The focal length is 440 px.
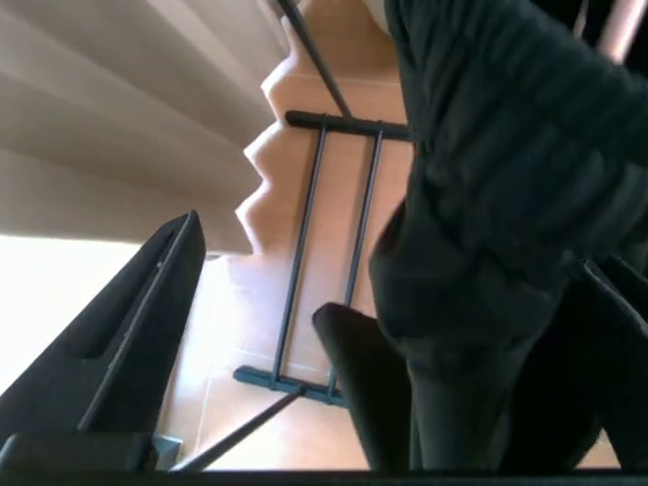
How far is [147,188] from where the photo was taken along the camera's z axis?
89.1cm

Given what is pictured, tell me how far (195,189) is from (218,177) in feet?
0.21

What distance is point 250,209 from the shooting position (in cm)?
129.1

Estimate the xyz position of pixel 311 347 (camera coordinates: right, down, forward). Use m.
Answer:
(-0.034, 0.288, 1.211)

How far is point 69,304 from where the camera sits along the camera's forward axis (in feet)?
3.33

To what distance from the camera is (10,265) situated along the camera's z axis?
2.783ft

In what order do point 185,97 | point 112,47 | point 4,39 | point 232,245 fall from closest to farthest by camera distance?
point 4,39, point 112,47, point 185,97, point 232,245

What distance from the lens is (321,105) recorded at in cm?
126.5

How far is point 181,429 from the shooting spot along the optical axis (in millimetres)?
1277

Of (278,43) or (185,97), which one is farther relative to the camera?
(278,43)

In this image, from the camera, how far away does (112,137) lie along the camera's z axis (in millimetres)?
725

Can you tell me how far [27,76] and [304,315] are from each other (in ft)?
2.77

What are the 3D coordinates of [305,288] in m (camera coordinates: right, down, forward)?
(-0.050, 0.126, 1.233)

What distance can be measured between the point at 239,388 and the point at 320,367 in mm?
244

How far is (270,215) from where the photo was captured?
50.17 inches

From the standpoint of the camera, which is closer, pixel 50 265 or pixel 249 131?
pixel 50 265

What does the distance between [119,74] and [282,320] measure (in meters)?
0.73

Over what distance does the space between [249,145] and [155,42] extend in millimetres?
516

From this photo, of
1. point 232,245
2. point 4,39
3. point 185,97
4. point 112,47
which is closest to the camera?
point 4,39

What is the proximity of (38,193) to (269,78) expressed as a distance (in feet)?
2.71

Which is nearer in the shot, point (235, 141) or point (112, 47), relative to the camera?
point (112, 47)

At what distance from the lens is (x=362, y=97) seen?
49.05 inches

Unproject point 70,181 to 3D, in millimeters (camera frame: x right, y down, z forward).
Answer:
(-394, -96, 693)
